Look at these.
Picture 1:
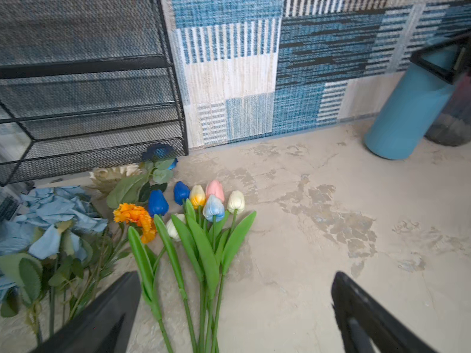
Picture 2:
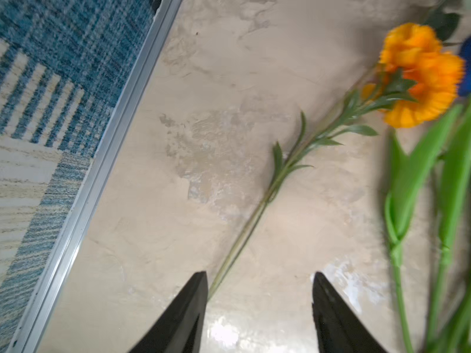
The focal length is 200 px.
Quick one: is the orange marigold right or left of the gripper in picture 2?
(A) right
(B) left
A
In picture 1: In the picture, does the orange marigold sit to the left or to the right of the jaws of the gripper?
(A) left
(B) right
A
